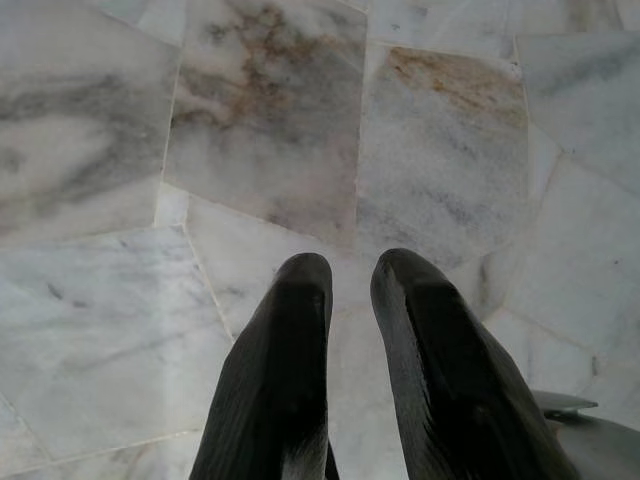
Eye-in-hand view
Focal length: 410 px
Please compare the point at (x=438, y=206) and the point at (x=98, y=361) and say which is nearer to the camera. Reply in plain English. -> Weighing the point at (x=438, y=206) against the point at (x=98, y=361) for camera distance, the nearer is the point at (x=98, y=361).
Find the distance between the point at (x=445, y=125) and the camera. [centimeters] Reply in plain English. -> The camera sees the point at (x=445, y=125) at a depth of 76.2 cm.
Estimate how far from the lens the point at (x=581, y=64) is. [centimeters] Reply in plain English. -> As far as I can tell, the point at (x=581, y=64) is 83.8 cm from the camera.
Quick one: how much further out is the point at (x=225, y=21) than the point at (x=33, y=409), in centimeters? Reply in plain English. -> From the camera, the point at (x=225, y=21) is more distant than the point at (x=33, y=409) by 9.8 cm.
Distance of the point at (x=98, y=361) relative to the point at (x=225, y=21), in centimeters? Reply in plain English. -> The vector from the point at (x=225, y=21) to the point at (x=98, y=361) has a length of 60.9 cm.
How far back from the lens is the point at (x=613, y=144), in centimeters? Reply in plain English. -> The distance from the camera to the point at (x=613, y=144) is 83.3 cm.
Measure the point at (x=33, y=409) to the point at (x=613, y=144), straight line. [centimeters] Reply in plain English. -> The point at (x=33, y=409) and the point at (x=613, y=144) are 115.2 cm apart.
